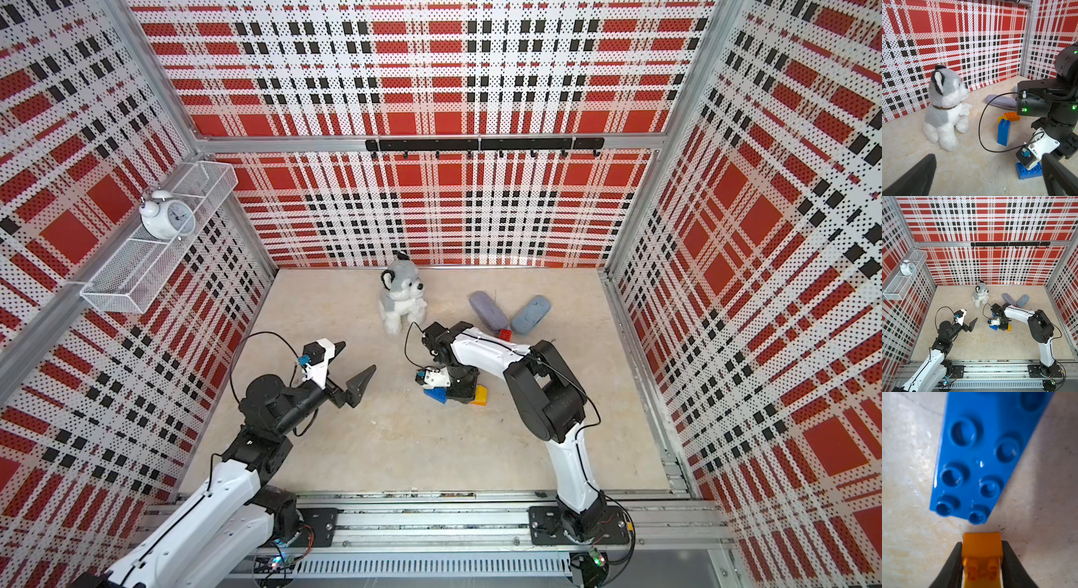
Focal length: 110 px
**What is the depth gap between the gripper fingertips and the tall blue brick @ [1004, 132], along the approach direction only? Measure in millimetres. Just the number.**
195

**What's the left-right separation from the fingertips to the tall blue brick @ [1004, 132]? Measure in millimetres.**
right: 51

